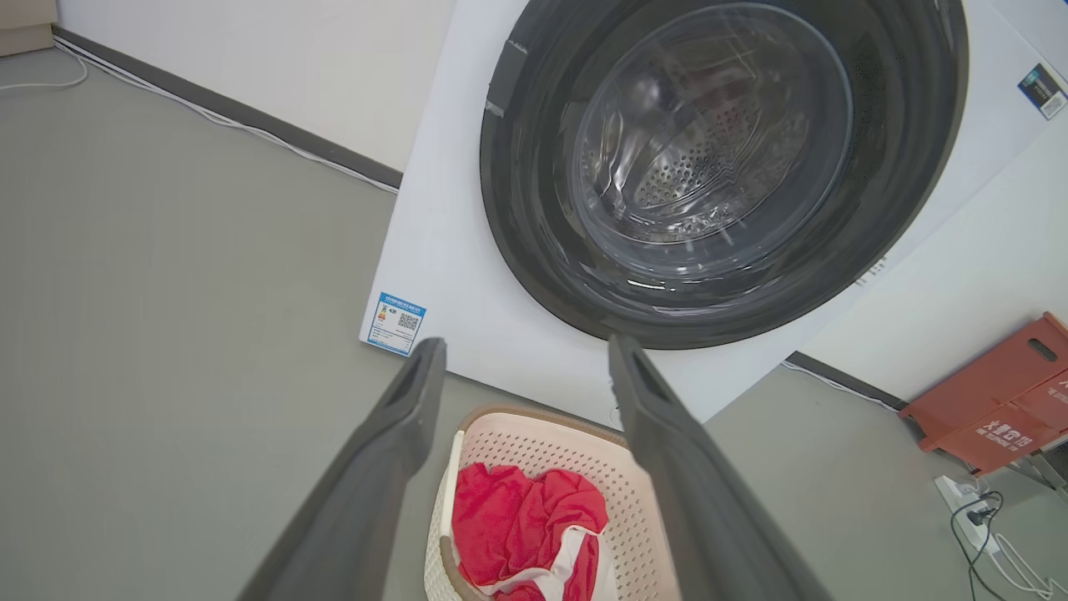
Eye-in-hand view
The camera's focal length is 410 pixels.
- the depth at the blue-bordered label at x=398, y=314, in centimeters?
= 62.3
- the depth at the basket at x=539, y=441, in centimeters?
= 56.8
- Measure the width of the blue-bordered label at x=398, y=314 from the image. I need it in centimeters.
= 7.1
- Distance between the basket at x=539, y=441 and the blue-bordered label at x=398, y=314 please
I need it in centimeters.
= 27.8
